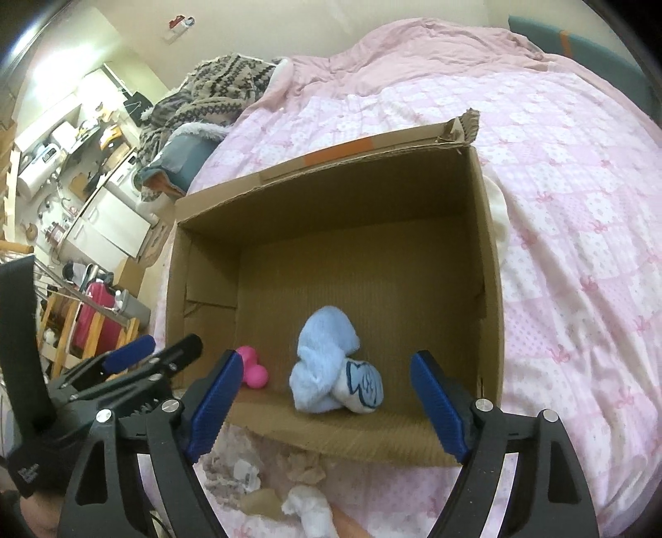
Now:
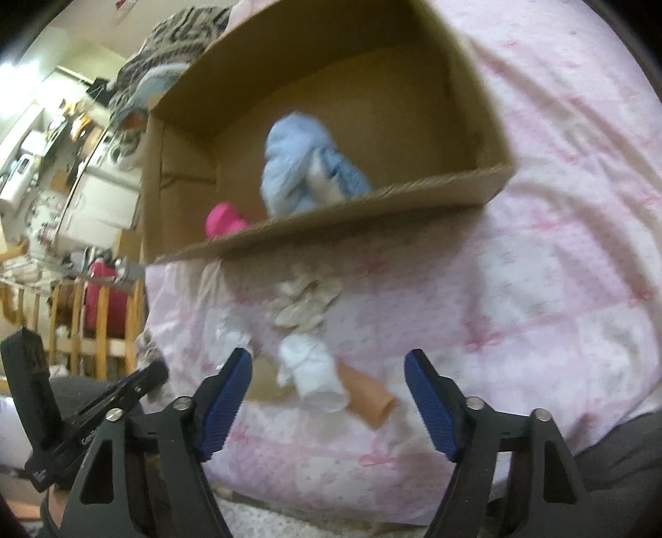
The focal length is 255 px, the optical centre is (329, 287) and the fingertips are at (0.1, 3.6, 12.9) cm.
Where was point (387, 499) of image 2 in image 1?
out of view
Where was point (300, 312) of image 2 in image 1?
[309, 474]
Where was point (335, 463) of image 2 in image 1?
out of view
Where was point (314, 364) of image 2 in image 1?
[317, 513]
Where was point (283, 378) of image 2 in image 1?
[287, 510]
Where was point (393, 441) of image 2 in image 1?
out of view
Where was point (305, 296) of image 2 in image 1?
[314, 463]
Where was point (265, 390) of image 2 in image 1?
[269, 510]
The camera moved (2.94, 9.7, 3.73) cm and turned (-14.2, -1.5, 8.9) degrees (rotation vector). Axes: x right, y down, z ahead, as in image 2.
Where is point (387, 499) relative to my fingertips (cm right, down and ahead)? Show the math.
In image 1: out of view, so can't triangulate
Estimated depth ≈ 11.4 cm
Right of the camera ≈ 3.6 cm
Down from the camera ≈ 13.2 cm
Offset = (right, down, depth) − fingertips = (3.6, 13.2, 11.4) − (0.1, 3.6, 12.9) = (3.5, 9.6, -1.5) cm
Between the fingers? no
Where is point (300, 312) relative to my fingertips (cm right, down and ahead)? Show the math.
In image 1: (309, 474)
Lens distortion: too large to triangulate
Estimated depth ≈ 17.4 cm
Right of the camera = (x − centre x) × depth / focal length = (300 − 329) × 17.4 / 255 = -2.0 cm
Down from the camera = (y − centre y) × depth / focal length = (312 − 287) × 17.4 / 255 = 1.7 cm
Offset = (right, down, depth) − fingertips = (-2.0, 1.7, 17.4) − (0.1, 3.6, 12.9) = (-2.1, -1.9, 4.5) cm
Between the fingers? no
